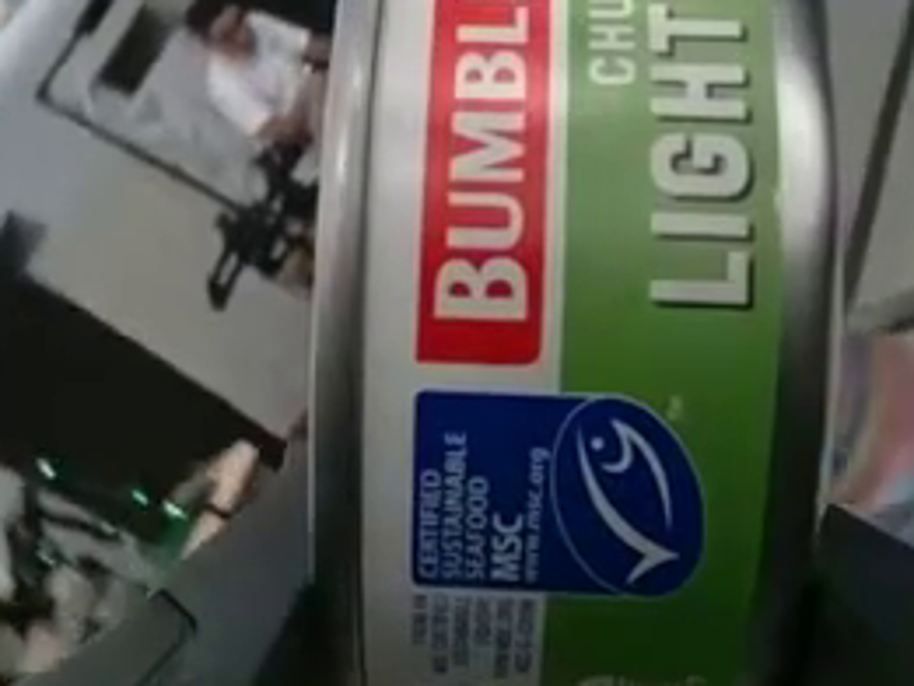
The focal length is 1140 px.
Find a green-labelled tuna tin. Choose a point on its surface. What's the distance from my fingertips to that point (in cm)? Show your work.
Where the fingertips would meet: pixel (515, 504), depth ≈ 11.0 cm
Green-labelled tuna tin: pixel (558, 330), depth ≈ 7.2 cm
Ahead = object depth - fingertip depth = 7.2 - 11.0 = -3.8 cm
Right of the fingertips ≈ -0.1 cm
Down from the fingertips ≈ -1.7 cm
Straight-line distance = √(ahead² + right² + down²) = √((-3.8)² + (-0.1)² + (-1.7)²) = 4.2 cm
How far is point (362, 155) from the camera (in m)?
0.075
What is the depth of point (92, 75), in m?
3.603
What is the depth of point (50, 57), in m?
3.586
